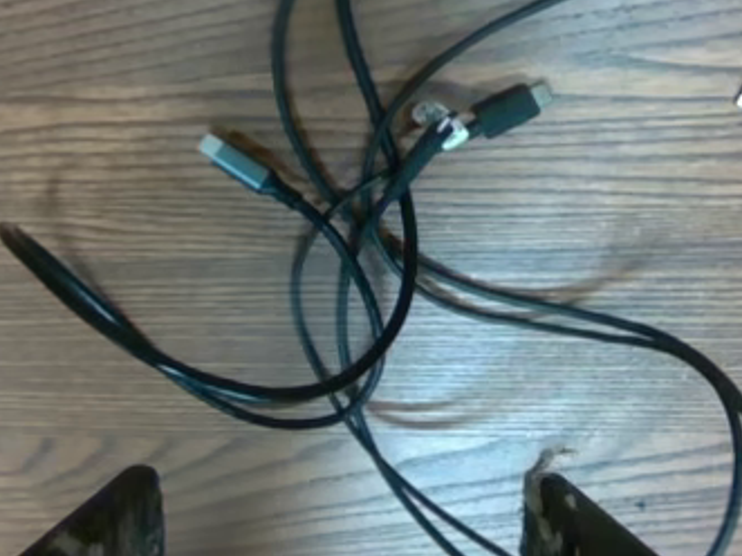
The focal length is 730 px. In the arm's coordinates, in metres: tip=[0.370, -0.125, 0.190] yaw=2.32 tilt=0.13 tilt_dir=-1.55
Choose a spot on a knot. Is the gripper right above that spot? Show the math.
Knot: at (382, 180)
Where the gripper would land: (398, 158)
Error right in the picture ≈ -0.007 m
Error up in the picture ≈ -0.012 m
Picture right, in the arm's axes = (cos(yaw), sin(yaw)) = (cos(2.32), sin(2.32)) = (-0.681, 0.732)
Picture up, in the arm's axes = (-sin(yaw), cos(yaw)) = (-0.732, -0.681)
Move = error right * picture right + error up * picture up = -0.007 * (-0.681, 0.732) + (-0.012) * (-0.732, -0.681) = (0.014, 0.003) m
Goal = tip + move = (0.370, -0.125) + (0.014, 0.003) = (0.384, -0.122) m
Distance to move = sqrt(0.014^2 + 0.003^2) = 0.014 m
Lined up (within 0.02 m)? 0.014 < 0.02, so yes
